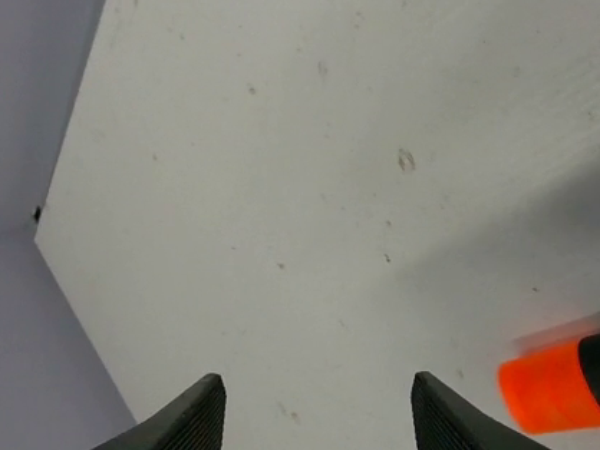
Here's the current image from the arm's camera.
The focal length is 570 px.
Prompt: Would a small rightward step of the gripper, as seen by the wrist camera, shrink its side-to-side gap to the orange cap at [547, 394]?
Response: Yes.

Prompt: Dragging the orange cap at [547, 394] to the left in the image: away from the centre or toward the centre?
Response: Toward the centre.

